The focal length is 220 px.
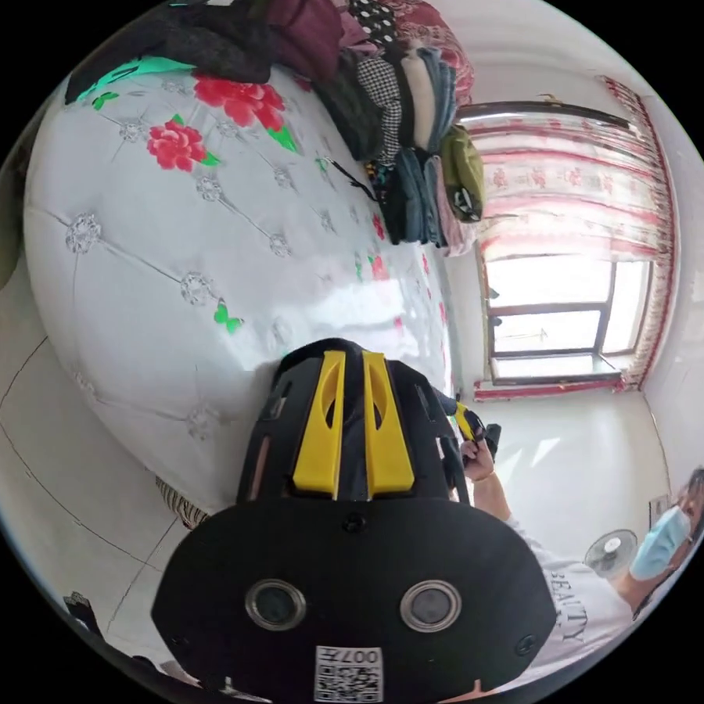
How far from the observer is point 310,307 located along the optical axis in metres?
0.307

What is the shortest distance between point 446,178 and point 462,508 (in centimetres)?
72.2

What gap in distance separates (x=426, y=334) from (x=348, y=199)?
2.433ft

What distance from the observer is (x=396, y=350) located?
0.621m

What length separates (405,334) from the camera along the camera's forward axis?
711 mm

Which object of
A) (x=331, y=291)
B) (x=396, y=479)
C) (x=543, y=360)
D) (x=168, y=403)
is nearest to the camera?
(x=396, y=479)

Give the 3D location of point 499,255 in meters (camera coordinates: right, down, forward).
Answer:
(1.279, -0.845, 1.552)

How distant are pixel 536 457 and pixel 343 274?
7.774 feet

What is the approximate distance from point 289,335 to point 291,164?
279mm

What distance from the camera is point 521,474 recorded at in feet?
4.809

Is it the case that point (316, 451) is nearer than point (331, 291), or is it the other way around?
point (316, 451)

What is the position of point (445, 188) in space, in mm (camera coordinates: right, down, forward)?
(263, -469, 492)

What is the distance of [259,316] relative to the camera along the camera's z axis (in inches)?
8.97

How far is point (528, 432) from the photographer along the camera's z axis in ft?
5.657

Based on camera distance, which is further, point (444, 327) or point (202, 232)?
point (444, 327)

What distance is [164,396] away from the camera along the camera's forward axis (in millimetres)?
134

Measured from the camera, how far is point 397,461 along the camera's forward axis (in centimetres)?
6.7

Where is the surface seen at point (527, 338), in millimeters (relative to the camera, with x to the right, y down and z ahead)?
(1956, -155, 1983)

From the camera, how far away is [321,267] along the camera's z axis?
334 millimetres

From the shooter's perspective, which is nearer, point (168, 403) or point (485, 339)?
point (168, 403)

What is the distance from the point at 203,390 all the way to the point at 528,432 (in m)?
2.599

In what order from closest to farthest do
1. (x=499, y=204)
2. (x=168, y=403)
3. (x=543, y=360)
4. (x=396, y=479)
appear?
(x=396, y=479)
(x=168, y=403)
(x=499, y=204)
(x=543, y=360)

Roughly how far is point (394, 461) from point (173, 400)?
0.568ft
